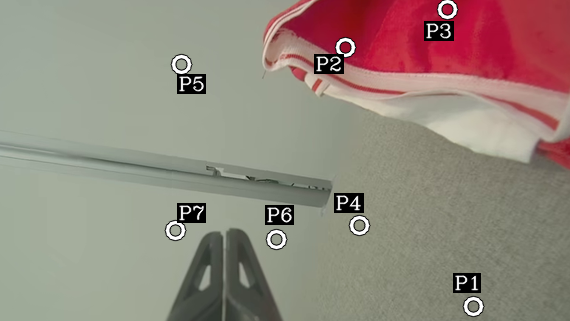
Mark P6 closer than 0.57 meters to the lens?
No.

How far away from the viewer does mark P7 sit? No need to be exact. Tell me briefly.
It's 0.78 meters away.

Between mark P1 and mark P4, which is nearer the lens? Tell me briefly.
I'd say mark P1.

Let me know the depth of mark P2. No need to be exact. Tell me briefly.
It's roughly 0.22 meters from the lens.

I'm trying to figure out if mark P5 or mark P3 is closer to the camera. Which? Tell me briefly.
Closer: mark P3

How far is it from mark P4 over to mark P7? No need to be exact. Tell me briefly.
I get 0.55 meters.

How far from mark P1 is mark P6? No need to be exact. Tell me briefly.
Just about 0.65 meters.

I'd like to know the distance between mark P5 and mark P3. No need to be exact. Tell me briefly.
Close to 0.55 meters.

